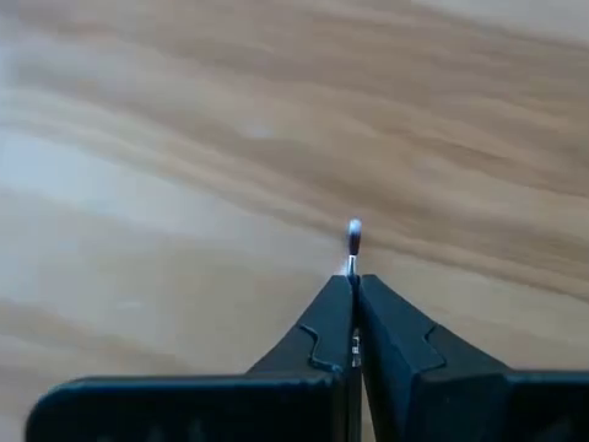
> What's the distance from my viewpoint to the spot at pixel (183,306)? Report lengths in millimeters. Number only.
119
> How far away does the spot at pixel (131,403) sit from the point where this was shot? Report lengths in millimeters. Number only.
35
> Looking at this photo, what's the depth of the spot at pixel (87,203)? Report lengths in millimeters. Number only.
119
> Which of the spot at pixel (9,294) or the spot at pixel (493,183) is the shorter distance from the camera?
spot at pixel (493,183)
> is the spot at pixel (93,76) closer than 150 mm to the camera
yes
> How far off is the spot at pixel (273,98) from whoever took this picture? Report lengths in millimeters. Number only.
108
